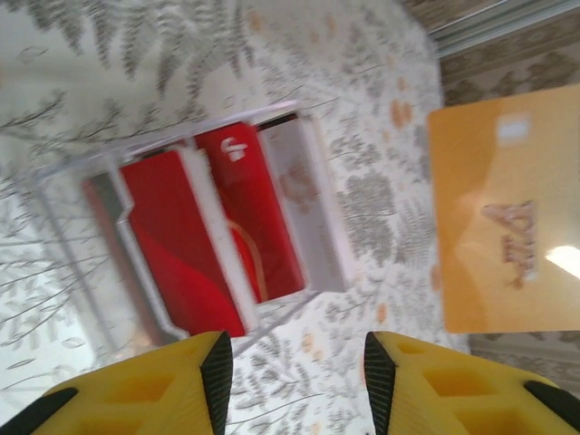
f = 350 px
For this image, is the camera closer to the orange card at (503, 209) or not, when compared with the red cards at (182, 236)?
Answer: Yes.
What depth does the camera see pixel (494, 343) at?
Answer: 63.0 cm.
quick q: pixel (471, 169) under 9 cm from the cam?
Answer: No.
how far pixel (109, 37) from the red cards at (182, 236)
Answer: 11.4 cm.
